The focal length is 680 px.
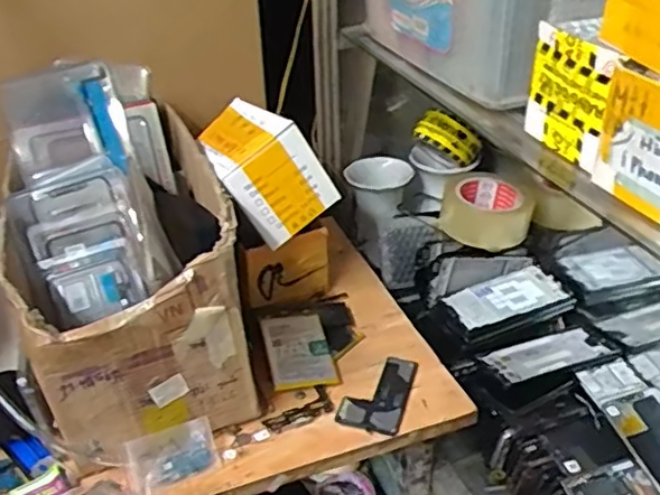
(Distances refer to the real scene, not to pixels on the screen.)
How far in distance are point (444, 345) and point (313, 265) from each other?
189mm

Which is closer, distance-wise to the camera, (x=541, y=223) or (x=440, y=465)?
(x=440, y=465)

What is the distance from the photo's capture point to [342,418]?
638 mm

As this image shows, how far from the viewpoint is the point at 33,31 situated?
3.212 ft

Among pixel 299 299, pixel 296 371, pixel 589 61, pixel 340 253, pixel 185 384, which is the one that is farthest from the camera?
pixel 340 253

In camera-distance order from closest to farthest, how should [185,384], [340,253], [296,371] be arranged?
1. [185,384]
2. [296,371]
3. [340,253]

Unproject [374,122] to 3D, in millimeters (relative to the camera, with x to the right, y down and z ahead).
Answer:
(85, -236, 1294)

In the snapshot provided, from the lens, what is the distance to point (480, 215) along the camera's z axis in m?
0.89

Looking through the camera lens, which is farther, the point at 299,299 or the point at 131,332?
the point at 299,299

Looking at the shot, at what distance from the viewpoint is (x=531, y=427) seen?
736mm

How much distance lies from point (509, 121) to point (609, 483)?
1.207 feet

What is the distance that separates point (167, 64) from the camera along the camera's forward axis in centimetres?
114.1

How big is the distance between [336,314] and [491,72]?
297mm

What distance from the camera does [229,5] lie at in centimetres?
106.8

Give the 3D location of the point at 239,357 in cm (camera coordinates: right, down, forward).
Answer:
(-7.8, 9.5, 58.6)

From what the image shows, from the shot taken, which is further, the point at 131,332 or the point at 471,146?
the point at 471,146

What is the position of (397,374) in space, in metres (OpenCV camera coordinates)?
(0.067, 0.127, 0.683)

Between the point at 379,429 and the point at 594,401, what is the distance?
0.28 m

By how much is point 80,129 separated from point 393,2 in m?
0.36

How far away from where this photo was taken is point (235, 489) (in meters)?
0.58

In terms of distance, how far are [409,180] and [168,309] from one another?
0.50 metres

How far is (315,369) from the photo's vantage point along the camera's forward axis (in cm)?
67.8

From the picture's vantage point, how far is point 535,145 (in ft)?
1.93
